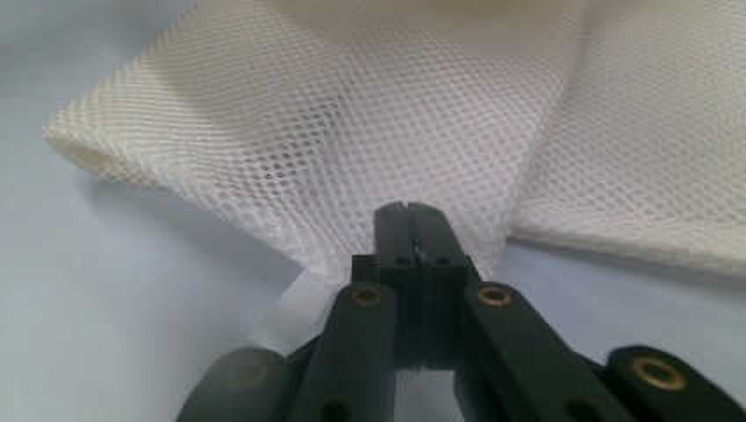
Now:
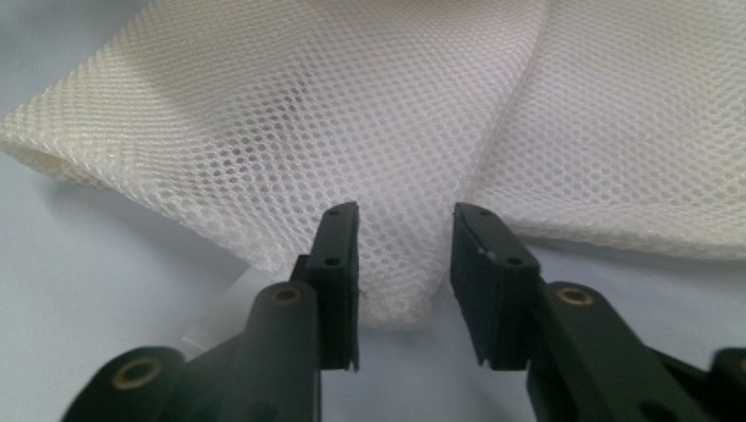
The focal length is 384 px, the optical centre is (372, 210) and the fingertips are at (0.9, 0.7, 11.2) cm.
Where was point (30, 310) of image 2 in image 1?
[73, 302]
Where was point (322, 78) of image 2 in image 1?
[367, 85]
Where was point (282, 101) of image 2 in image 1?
[328, 107]
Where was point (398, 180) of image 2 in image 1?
[445, 187]
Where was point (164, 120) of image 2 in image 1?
[212, 122]
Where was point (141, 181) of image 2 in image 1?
[197, 182]
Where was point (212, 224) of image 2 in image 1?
[268, 226]
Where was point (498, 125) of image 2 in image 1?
[543, 137]
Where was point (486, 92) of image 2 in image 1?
[530, 104]
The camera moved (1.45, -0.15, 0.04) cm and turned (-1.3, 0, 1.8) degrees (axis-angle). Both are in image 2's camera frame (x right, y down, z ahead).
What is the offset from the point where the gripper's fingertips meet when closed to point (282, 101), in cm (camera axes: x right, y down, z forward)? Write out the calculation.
Match in image 1: (328, 107)
Lens distortion: small
Corrected for the turn = (328, 107) rotated by (1.3, 0, -1.8) degrees = (324, 99)
Parallax in x = 324 − 282 = 42 px
Pixels from centre = 324 − 372 = -48 px
Depth = (focal length × move right − pixels from centre × move ahead) ÷ parallax = (384 × 1.45 − (-48) × 0.04) ÷ 42 = (556.8 − (-1.92)) ÷ 42 = 558.72 ÷ 42 = 13.3 cm
Right of the camera = (x − centre x) × depth ÷ focal length = (282 − 372) × 13.3 ÷ 384 = -3.1 cm
Down from the camera = (y − centre y) × depth ÷ focal length = (101 − 210) × 13.3 ÷ 384 = -3.8 cm
From the fingertips = (right, down, depth) − fingertips = (-3.1, -3.8, 13.3) − (0.9, 0.7, 11.2) = (-4.0, -4.5, 2.1) cm
Between the fingers? no
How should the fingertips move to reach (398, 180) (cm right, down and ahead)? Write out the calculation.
Match in image 1: (445, 187)
Lens distortion: small
Corrected for the turn = (445, 187) rotated by (1.3, 0, -1.8) degrees = (444, 176)
Parallax in x = 444 − 398 = 46 px
Pixels from centre = 444 − 372 = 72 px
Depth = (focal length × move right − pixels from centre × move ahead) ÷ parallax = (384 × 1.45 − 72 × 0.04) ÷ 46 = (556.8 − 2.88) ÷ 46 = 553.92 ÷ 46 = 12.0 cm
Right of the camera = (x − centre x) × depth ÷ focal length = (398 − 372) × 12.0 ÷ 384 = 0.8 cm
Down from the camera = (y − centre y) × depth ÷ focal length = (180 − 210) × 12.0 ÷ 384 = -0.9 cm
From the fingertips = (right, down, depth) − fingertips = (0.8, -0.9, 12.0) − (0.9, 0.7, 11.2) = (-0.1, -1.6, 0.8) cm
Between the fingers? maybe
